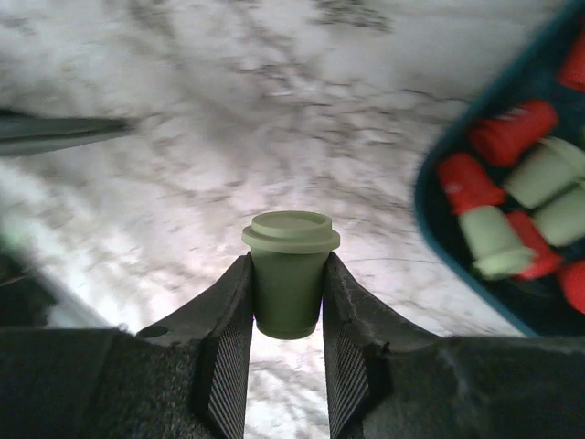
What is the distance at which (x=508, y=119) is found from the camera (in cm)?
23.9

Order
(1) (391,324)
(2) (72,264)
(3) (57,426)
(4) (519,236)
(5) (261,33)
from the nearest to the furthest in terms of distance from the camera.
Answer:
(3) (57,426) → (1) (391,324) → (4) (519,236) → (5) (261,33) → (2) (72,264)

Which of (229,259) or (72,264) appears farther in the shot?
(72,264)

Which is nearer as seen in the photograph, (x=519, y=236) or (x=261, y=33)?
(x=519, y=236)

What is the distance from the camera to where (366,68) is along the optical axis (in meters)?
0.293

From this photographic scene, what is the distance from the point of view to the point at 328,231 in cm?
12.6

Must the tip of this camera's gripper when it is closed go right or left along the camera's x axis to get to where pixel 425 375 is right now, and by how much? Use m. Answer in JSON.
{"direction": "right", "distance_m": 0.017}

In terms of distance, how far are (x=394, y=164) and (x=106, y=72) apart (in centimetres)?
30.8

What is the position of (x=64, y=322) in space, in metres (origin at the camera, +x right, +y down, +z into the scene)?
(-0.262, 0.115, 0.405)

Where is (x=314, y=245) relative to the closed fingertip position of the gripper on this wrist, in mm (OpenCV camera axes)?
(12, -10, -30)

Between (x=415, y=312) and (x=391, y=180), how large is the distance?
0.109m

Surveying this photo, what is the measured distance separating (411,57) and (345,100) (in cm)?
6.0

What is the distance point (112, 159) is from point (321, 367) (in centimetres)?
35.8

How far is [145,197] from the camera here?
363mm

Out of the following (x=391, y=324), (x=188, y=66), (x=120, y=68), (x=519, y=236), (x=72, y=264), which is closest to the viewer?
(x=391, y=324)

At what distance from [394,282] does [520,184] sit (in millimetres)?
117

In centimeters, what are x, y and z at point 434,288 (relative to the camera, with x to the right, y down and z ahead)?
(11.2, 5.3, 28.6)

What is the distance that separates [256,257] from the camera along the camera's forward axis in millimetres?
127

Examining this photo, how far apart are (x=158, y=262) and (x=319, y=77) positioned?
0.236m

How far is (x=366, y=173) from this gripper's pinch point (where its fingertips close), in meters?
0.172

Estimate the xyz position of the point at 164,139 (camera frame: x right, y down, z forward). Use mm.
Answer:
(-128, -81, 353)

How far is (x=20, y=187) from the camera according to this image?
0.415m

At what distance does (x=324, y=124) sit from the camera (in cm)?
30.6

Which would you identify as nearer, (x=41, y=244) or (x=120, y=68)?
(x=120, y=68)

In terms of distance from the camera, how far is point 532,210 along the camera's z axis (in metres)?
0.246

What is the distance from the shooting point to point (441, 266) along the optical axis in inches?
11.17

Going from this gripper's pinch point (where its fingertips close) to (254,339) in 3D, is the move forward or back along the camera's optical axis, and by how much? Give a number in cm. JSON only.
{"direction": "back", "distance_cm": 5.4}
